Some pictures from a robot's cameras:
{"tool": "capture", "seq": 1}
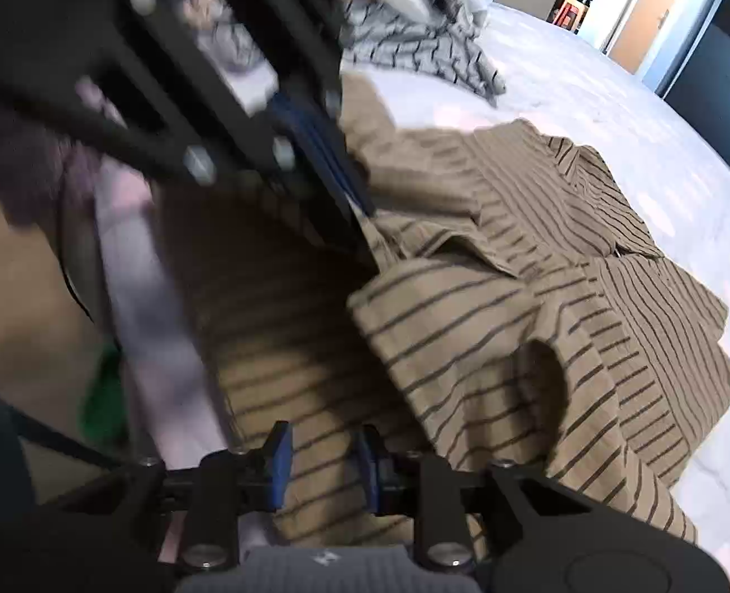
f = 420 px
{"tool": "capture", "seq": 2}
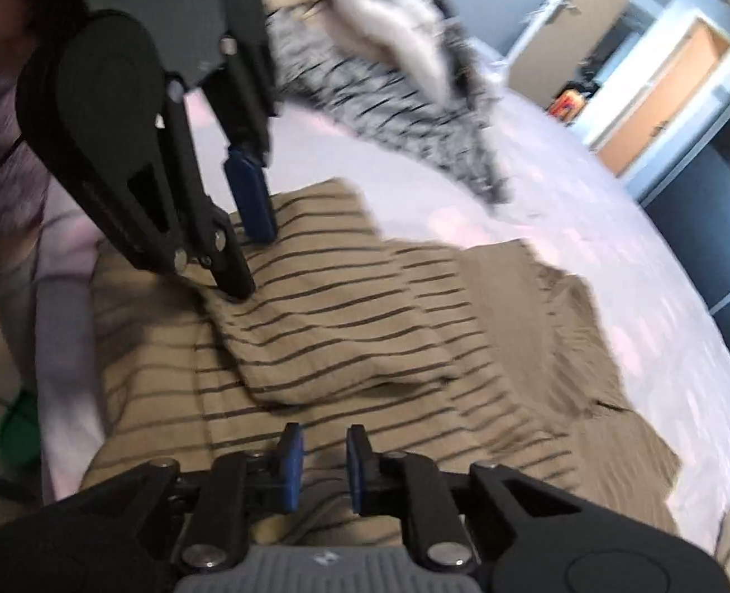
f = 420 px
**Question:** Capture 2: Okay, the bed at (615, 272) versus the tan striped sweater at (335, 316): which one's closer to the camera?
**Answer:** The tan striped sweater.

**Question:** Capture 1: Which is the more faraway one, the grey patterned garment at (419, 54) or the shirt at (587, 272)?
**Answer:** The grey patterned garment.

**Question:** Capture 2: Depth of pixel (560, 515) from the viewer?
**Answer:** 61 millimetres.

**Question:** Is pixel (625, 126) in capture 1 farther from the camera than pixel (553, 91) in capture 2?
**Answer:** No.

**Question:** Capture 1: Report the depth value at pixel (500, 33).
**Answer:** 743 millimetres.

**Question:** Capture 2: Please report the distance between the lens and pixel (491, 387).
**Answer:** 245 millimetres.

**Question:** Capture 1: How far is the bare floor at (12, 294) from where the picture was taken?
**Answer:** 646 millimetres.

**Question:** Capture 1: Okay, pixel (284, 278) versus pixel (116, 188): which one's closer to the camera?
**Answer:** Pixel (284, 278).

